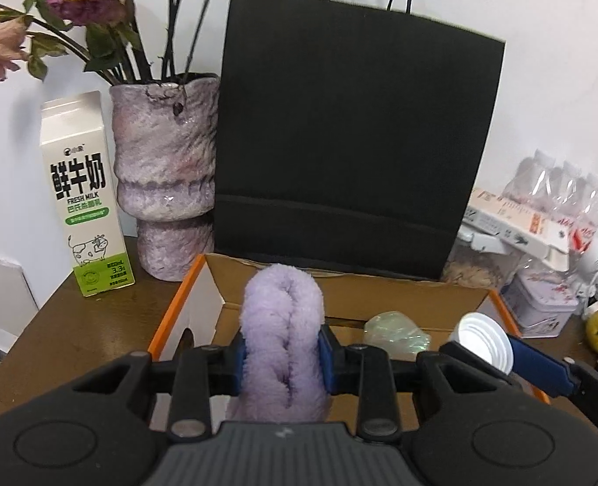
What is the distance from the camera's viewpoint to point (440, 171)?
0.281 m

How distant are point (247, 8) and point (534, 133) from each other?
0.392m

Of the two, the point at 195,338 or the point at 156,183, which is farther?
the point at 156,183

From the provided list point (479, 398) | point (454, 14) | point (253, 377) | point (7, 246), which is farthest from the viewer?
point (7, 246)

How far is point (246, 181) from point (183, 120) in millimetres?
86

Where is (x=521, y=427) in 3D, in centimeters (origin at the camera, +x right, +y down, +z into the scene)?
(4.8, 3.9, 4.9)

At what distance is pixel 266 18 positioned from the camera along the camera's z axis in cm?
23.4

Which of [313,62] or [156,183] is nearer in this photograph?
[313,62]

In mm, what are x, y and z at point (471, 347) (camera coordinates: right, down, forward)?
(90, 53, 145)

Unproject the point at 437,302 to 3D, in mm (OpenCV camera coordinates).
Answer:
(154, 65, 335)

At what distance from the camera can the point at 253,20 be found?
0.235 metres

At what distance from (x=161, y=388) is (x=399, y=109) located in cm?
27.1

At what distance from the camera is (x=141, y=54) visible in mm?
240

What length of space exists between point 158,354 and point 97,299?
0.188 metres

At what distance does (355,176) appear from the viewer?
299 millimetres

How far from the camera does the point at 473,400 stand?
0.063 m

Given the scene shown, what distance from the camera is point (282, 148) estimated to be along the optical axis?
29.2 centimetres

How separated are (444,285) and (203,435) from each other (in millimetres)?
321

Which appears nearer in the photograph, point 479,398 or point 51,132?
point 479,398

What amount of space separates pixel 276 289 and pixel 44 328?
32.3 cm

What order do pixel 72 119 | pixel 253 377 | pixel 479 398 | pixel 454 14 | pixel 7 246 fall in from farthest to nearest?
pixel 7 246 > pixel 454 14 > pixel 72 119 > pixel 253 377 > pixel 479 398

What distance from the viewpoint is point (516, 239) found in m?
0.296

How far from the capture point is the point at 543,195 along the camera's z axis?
0.368 m
